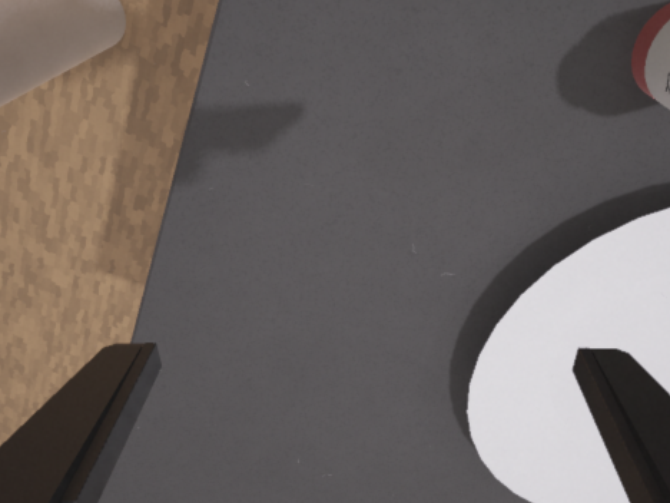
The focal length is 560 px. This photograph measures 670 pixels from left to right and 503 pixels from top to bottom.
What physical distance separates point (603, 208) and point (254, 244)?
0.612ft

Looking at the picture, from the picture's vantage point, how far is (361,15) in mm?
248

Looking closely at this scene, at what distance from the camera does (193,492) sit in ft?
1.376

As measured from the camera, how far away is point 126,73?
0.873 metres

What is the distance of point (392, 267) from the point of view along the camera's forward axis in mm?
312

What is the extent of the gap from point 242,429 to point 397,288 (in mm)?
154

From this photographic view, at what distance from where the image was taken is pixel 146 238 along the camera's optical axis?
1.015 m

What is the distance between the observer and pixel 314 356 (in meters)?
0.347

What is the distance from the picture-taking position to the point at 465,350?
0.340 m

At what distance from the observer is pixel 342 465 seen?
0.398 m

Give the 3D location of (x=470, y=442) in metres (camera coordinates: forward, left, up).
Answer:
(0.382, -0.095, -0.133)

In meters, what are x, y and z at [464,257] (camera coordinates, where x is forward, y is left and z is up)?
(0.306, -0.072, -0.003)

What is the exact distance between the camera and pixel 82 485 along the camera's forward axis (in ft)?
0.224

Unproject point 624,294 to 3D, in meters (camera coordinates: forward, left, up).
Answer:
(0.309, -0.166, -0.024)
